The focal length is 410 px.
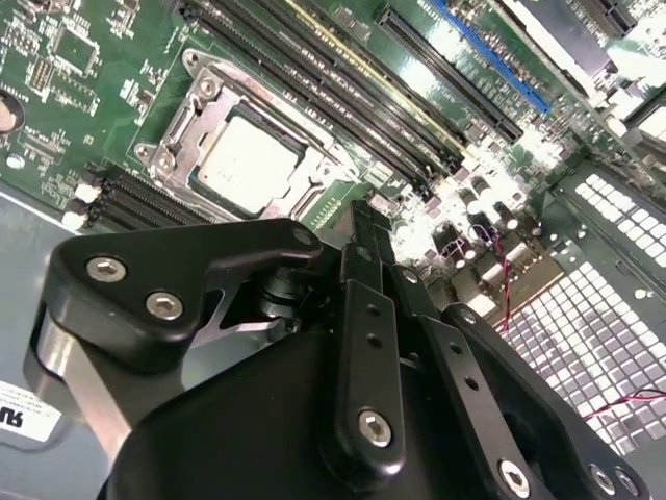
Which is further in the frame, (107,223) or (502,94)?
(107,223)

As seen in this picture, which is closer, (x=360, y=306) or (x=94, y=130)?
(x=360, y=306)

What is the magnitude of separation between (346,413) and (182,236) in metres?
0.05

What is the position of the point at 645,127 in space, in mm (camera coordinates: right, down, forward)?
(157, -60, 204)

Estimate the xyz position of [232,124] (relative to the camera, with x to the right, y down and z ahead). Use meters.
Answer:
(-0.048, -0.059, 0.199)

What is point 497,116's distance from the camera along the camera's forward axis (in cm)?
19.6

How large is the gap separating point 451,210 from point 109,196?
0.19 m

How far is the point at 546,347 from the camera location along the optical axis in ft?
0.68

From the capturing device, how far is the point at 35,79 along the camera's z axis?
194 mm

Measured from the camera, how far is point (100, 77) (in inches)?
7.64

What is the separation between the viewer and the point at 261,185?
0.22m

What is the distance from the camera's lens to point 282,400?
71 mm

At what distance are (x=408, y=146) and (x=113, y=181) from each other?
153mm

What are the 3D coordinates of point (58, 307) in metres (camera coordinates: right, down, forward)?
(-0.046, 0.010, 0.069)

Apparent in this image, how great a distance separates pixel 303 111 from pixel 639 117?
6.68 inches

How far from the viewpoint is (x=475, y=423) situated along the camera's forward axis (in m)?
0.07

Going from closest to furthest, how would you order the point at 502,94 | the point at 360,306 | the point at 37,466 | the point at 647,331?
the point at 360,306 → the point at 37,466 → the point at 647,331 → the point at 502,94

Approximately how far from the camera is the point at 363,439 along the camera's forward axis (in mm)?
62

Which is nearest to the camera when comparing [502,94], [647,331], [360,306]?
[360,306]

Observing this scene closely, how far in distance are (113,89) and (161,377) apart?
0.18m

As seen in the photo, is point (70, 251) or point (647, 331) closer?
point (70, 251)

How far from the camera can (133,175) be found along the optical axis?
22.2 centimetres

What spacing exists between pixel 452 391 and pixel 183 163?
179 mm
